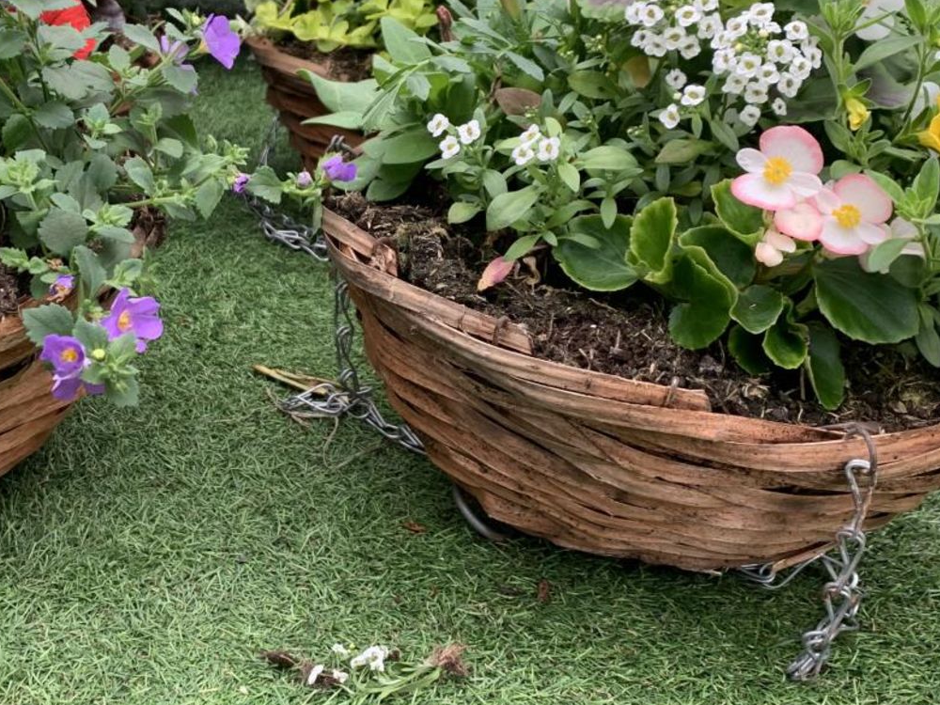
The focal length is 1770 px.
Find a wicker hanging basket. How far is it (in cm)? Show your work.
Location: (628, 438)
Edges: (373, 363), (920, 503)
Apparent size = √((920 - 373)² + (503 - 363)²) = 565 px
True size ≈ 26.5 cm
Depth = focal length · true size / apparent size = 1770 · 26.5 / 565 = 83.0 cm
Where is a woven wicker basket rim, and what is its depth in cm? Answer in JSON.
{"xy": [636, 389], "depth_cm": 78.8}
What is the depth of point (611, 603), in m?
0.913
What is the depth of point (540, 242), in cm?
88.1
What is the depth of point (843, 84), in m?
0.814
